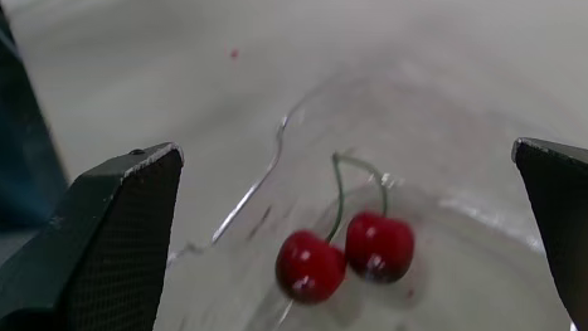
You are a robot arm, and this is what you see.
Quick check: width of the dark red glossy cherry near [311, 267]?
approx. 2.9 cm
